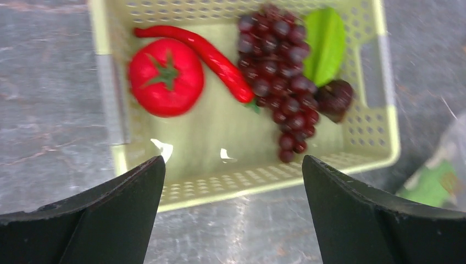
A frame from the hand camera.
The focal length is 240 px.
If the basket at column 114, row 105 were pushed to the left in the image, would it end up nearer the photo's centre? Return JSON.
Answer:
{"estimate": "no"}
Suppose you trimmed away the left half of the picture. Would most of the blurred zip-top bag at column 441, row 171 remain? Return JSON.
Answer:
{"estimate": "yes"}
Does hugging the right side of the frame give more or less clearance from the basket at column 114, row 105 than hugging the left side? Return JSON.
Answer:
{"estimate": "more"}
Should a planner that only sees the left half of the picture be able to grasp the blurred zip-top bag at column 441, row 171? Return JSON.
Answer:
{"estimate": "no"}
